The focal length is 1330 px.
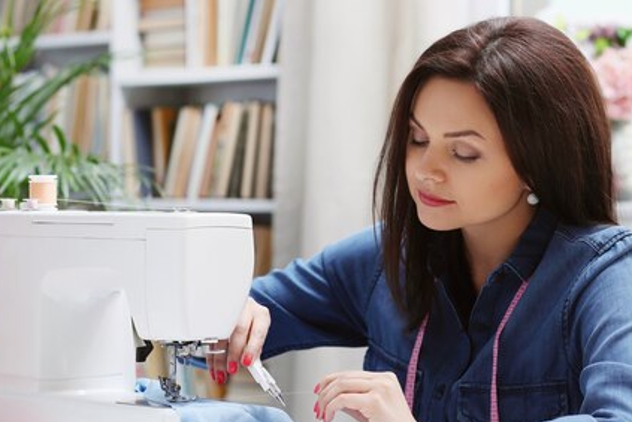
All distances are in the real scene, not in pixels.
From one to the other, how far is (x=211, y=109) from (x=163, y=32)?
13.0 inches

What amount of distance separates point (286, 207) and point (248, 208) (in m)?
0.19

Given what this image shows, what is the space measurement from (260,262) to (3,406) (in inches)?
86.7

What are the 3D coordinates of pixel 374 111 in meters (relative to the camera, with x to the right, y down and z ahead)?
(0.15, -0.26, 3.50)

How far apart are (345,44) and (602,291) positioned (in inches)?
76.0

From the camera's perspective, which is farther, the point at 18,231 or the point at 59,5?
the point at 59,5

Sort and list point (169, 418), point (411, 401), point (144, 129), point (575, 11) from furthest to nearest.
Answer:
point (144, 129)
point (575, 11)
point (411, 401)
point (169, 418)

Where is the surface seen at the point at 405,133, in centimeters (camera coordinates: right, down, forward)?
(13, -11, 187)

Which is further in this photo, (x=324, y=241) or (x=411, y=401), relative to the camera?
(x=324, y=241)

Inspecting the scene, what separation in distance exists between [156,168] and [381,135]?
894 millimetres

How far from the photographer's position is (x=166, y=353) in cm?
170

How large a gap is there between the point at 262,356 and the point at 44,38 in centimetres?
261

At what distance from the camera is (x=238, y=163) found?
3.90 metres

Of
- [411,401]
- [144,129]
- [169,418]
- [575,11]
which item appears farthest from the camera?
[144,129]

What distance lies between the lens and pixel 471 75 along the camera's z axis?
1.74 m

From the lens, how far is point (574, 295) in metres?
1.70

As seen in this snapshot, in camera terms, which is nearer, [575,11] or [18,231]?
[18,231]

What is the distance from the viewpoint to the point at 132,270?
1588 millimetres

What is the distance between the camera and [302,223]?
3666mm

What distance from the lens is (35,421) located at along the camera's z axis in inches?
65.8

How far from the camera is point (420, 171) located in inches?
68.5

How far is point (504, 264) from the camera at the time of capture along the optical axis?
1.78 m

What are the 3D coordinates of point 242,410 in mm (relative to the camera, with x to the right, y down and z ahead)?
(-89, 241, 1603)
